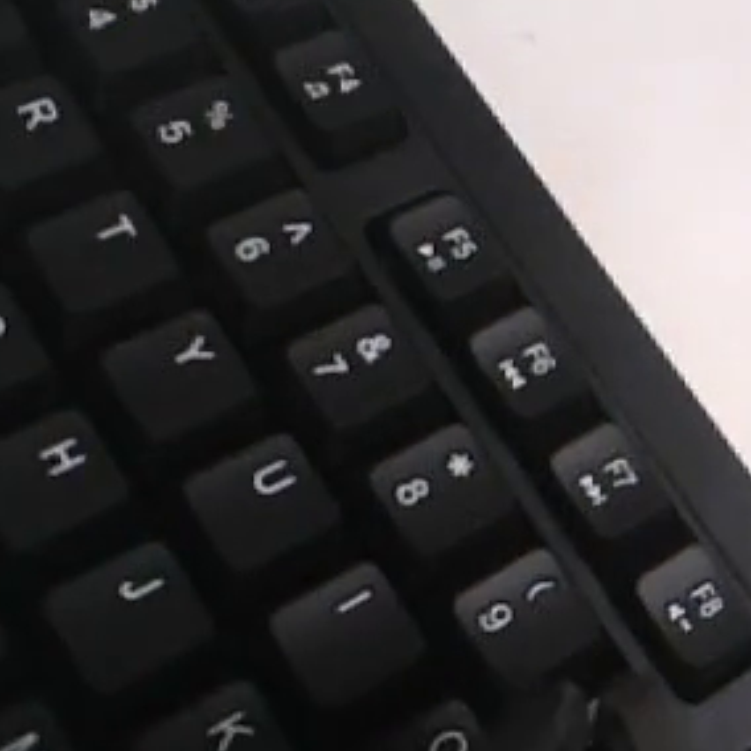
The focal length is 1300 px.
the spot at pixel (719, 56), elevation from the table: 0.0 cm
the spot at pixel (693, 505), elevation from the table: 2.4 cm
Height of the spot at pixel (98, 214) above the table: 2.5 cm
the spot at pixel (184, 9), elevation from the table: 2.5 cm
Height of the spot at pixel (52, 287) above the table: 2.5 cm
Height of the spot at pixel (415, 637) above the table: 2.5 cm
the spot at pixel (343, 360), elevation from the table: 2.5 cm
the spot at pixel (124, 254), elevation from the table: 2.5 cm
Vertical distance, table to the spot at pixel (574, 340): 2.4 cm
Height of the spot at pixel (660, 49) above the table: 0.0 cm
